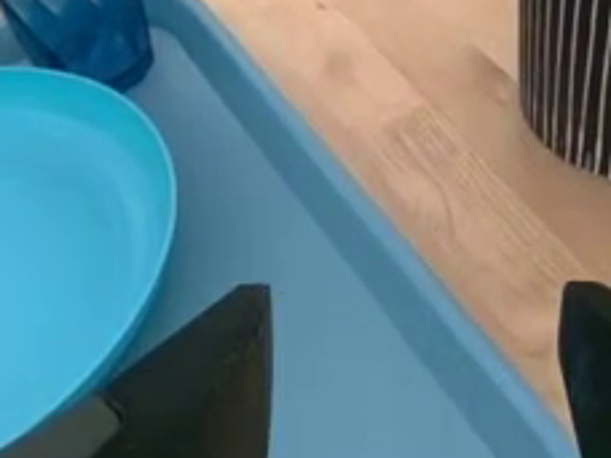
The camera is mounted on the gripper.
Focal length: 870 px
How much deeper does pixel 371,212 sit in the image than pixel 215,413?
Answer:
Pixel 371,212 is 0.30 m farther back.
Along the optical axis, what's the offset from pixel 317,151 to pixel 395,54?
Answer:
Around 0.07 m deeper.
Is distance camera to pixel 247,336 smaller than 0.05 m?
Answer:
no
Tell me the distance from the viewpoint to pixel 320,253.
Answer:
Maybe 0.38 m.
